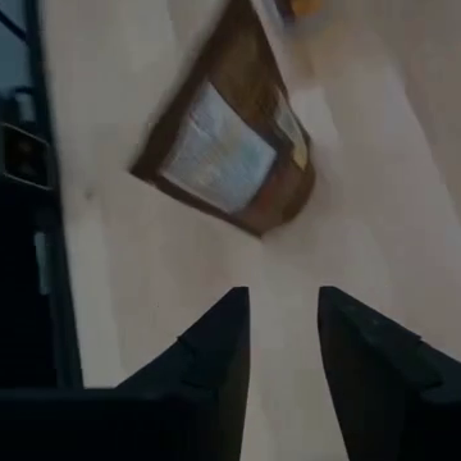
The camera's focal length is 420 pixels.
Lining up with the pouch near (229,142) — what's the left/right and up/down move for the gripper?
a) left 2 cm, then down 3 cm b) left 2 cm, then up 3 cm
Answer: b) left 2 cm, then up 3 cm
Along the gripper's pointing direction, how far is the fingertip plane from the pouch near (229,142)?
a) 15 cm b) 7 cm c) 4 cm d) 31 cm
Answer: b) 7 cm
